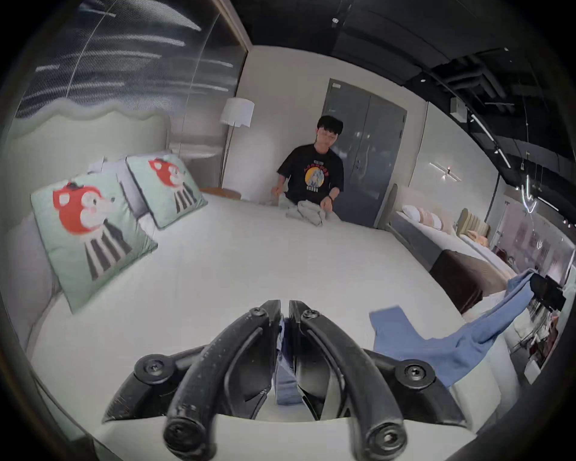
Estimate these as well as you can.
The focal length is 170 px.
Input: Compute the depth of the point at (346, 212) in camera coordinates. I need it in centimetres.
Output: I'd say 288.9 centimetres.
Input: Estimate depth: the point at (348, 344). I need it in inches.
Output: Estimated at 2.4 inches.
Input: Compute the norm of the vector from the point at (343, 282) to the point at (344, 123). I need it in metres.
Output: About 2.582 metres apart.
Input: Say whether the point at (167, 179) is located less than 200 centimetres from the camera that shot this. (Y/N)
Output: Y
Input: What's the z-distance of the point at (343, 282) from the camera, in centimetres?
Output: 60.8 centimetres, roughly.
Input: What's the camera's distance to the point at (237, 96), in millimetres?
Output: It's 2078 millimetres away.
